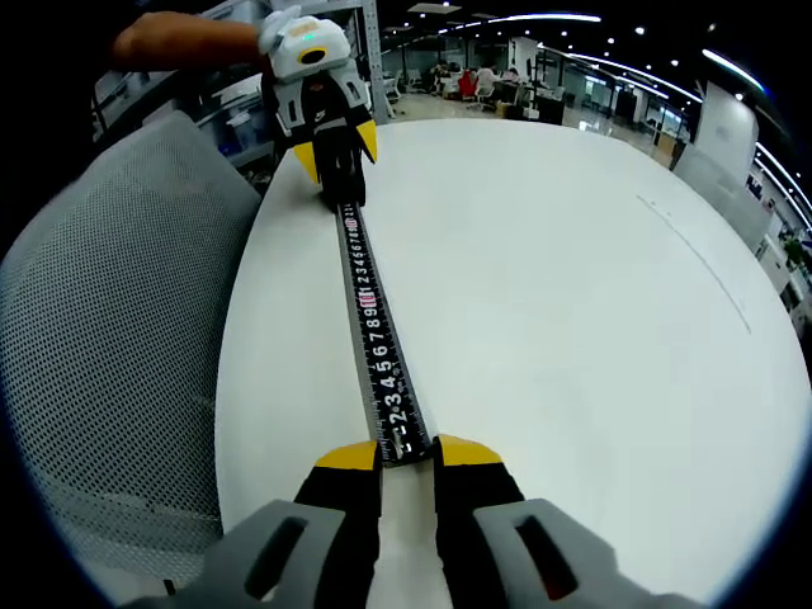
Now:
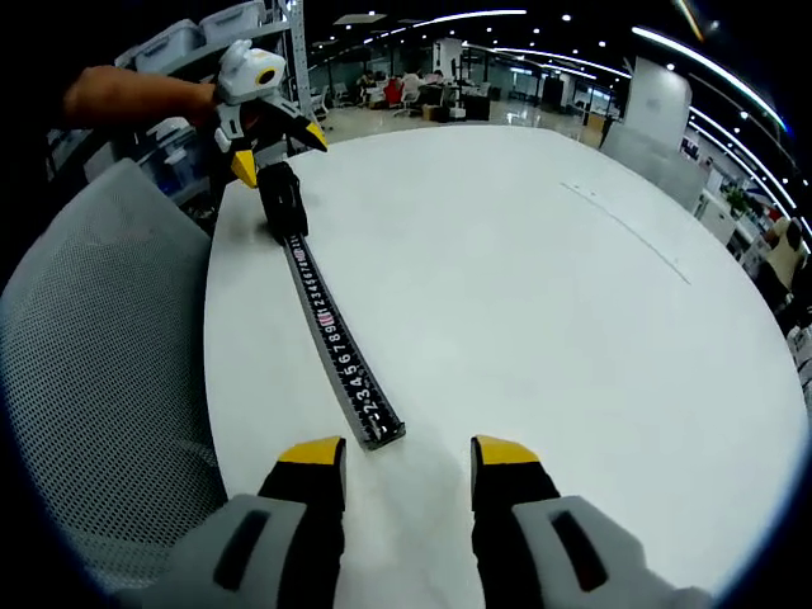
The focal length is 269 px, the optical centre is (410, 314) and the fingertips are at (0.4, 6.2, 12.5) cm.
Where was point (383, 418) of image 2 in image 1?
[411, 435]
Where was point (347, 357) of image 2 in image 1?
[383, 349]
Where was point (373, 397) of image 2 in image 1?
[404, 406]
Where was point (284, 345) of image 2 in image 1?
[316, 323]
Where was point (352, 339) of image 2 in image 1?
[393, 329]
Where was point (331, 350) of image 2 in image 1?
[366, 338]
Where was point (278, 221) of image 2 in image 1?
[332, 186]
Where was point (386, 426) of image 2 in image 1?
[411, 445]
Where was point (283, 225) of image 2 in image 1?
[338, 191]
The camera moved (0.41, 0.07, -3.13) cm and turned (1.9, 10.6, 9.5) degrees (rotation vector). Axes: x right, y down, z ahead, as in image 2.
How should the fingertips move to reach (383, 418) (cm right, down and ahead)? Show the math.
In image 1: (411, 435)
Lens distortion: small
Corrected for the turn = (411, 435) rotated by (-1.9, -10.6, -9.5) degrees = (382, 449)
Shift in y = 449 - 418 = 31 px
Pixels from centre = 449 - 314 = 135 px
Depth = (focal length · move down - pixels from centre · move ahead) / shift = (269 · 0.07 - 135 · (-3.13)) / 31 = (18.83 - (-422.55)) / 31 = 441.38 / 31 = 14.2 cm
Right of the camera ≈ -1.5 cm
Down from the camera ≈ 5.9 cm
From the fingertips = (right, down, depth) - fingertips = (-1.5, 5.9, 14.2) - (0.4, 6.2, 12.5) = (-1.9, -0.3, 1.7) cm
If I closed now, would that point be between the fingertips? no
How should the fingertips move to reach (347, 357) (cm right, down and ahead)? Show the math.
In image 1: (383, 349)
Lens distortion: small
Corrected for the turn = (383, 349) rotated by (-1.9, -10.6, -9.5) degrees = (338, 368)
Shift in y = 368 - 357 = 11 px
Pixels from centre = 368 - 314 = 54 px
Depth = (focal length · move down - pixels from centre · move ahead) / shift = (269 · 0.07 - 54 · (-3.13)) / 11 = (18.83 - (-169.02)) / 11 = 187.85 / 11 = 17.1 cm
Right of the camera = (x - centre x) · depth / focal length = (347 - 410) · 17.1 / 269 = -4.0 cm
Down from the camera = (y - centre y) · depth / focal length = (357 - 314) · 17.1 / 269 = 2.7 cm
From the fingertips = (right, down, depth) - fingertips = (-4.0, 2.7, 17.1) - (0.4, 6.2, 12.5) = (-4.4, -3.5, 4.6) cm
If I closed now, would that point be between the fingertips? no
